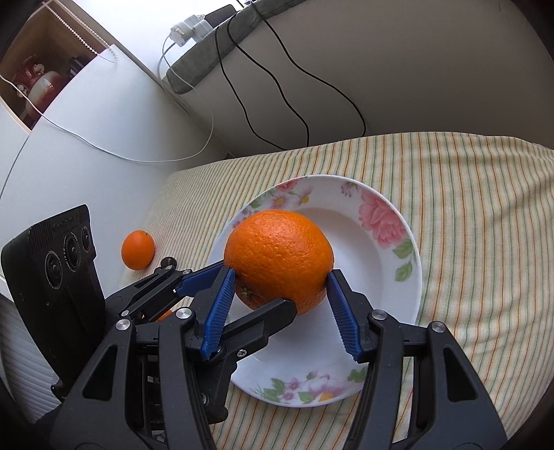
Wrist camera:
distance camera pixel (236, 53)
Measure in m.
Estimated at 0.289 m.
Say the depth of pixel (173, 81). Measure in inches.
About 15.6 in from the camera.
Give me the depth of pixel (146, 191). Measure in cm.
45.6 cm or so.
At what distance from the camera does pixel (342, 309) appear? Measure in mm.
Approximately 86 mm.
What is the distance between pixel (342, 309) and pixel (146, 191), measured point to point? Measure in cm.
Roughly 52.5 cm.
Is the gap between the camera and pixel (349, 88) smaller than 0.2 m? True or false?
False
